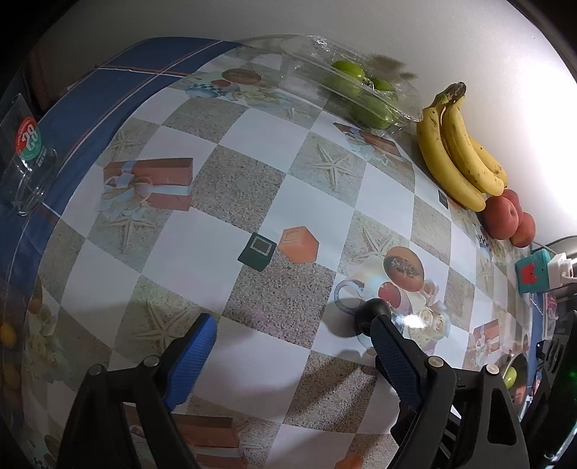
Any idea how far point (289, 242) is from point (324, 277), in cm?
=> About 3.7 centimetres.
What's the z-distance of point (184, 140) from the camera, in cm?
=> The camera is 16.2 centimetres from point (184, 140).
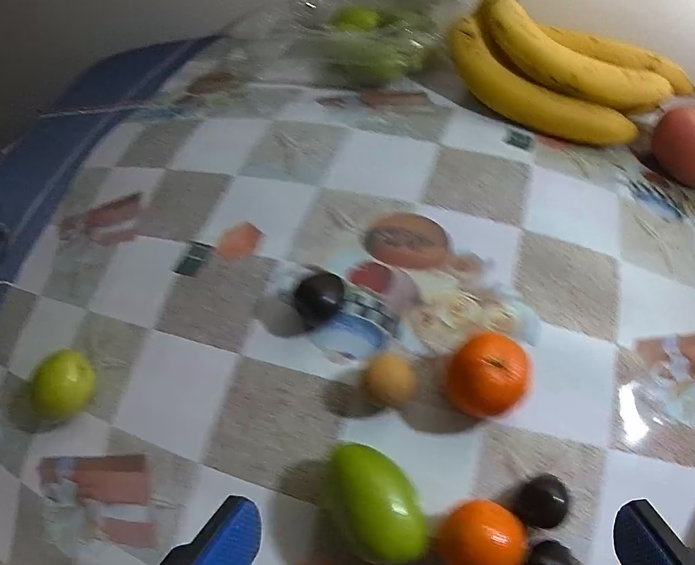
Any idea how far point (225, 95) is from point (350, 58), in cm?
=> About 12.3 centimetres.
What's the z-distance of point (225, 95) from the camera, in cm?
=> The camera is 37.3 centimetres from point (225, 95).
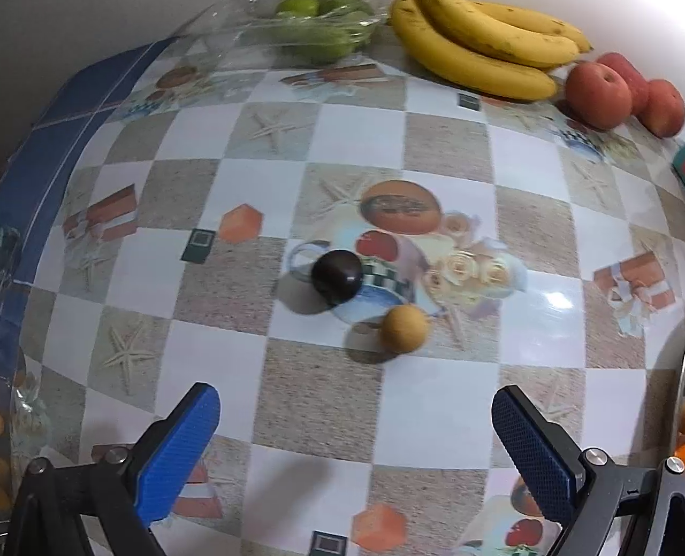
Any idea how far point (347, 499) is from point (228, 445), in cm?
=> About 7.2 centimetres.
What's the z-distance of point (550, 105) from the camera, in cm?
=> The camera is 24.8 centimetres from point (550, 105).
